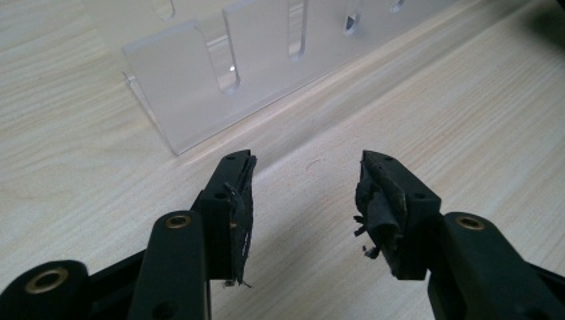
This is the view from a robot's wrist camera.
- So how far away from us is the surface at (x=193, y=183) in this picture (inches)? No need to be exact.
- about 6 inches
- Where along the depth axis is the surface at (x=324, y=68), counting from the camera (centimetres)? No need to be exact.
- about 17 centimetres
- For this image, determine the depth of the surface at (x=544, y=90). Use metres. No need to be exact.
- about 0.19 metres
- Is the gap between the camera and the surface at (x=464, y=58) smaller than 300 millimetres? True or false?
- true
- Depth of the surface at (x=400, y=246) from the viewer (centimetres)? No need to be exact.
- about 7 centimetres
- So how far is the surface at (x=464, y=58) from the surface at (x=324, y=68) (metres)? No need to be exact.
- about 0.11 metres
